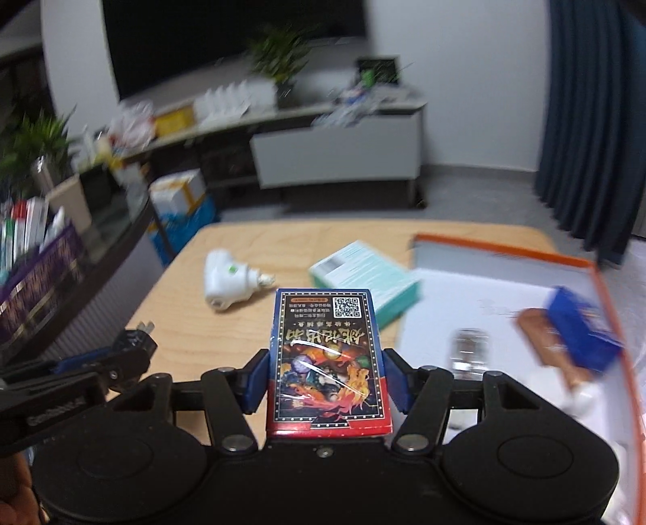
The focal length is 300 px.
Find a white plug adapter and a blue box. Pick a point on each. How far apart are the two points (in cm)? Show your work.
White plug adapter: at (226, 279), depth: about 31.0 cm
Blue box: at (581, 335), depth: about 18.7 cm
Difference across the image: about 33.4 cm
Depth difference = 31.0 - 18.7 = 12.3 cm
Total distance = sqrt(difference across the image^2 + depth difference^2) = sqrt(33.4^2 + 12.3^2) = 35.6 cm
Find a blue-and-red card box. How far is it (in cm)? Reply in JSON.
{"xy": [327, 355], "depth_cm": 11.6}
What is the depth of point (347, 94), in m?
1.051
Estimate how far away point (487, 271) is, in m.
0.317
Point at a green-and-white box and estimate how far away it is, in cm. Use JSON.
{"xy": [363, 279], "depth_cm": 30.6}
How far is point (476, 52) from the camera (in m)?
0.980
